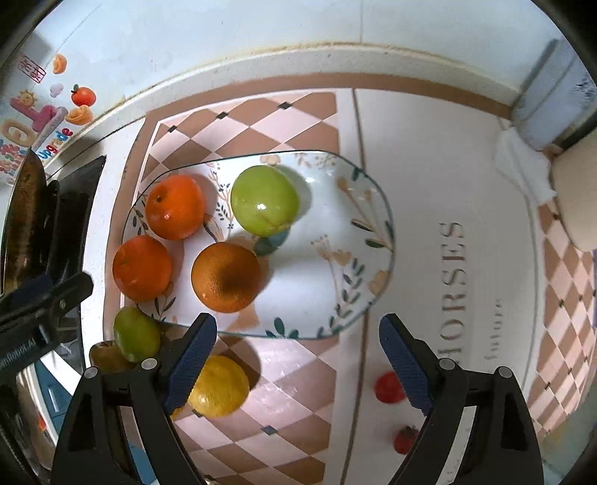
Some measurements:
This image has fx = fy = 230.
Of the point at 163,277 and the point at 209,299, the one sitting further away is the point at 163,277.
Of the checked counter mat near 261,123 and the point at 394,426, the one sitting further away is the checked counter mat near 261,123.
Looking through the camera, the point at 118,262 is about seventeen centimetres away.
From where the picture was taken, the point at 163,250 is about nineteen centimetres away.
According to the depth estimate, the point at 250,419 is nineteen centimetres from the camera.
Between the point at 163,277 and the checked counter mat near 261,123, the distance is twenty centimetres.
